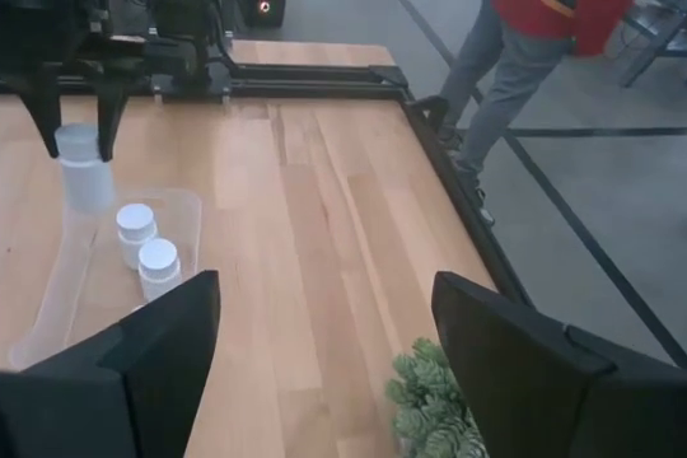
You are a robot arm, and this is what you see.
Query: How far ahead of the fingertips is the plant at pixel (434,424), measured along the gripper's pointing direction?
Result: 133 millimeters.
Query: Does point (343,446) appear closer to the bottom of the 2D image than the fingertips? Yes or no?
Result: Yes.
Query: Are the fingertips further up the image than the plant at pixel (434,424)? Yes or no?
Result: Yes.
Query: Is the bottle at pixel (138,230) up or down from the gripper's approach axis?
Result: Down.
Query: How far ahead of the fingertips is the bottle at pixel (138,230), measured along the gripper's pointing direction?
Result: 284 millimeters.
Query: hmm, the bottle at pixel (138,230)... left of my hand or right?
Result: Left.
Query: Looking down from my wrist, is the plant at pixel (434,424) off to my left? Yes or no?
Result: No.
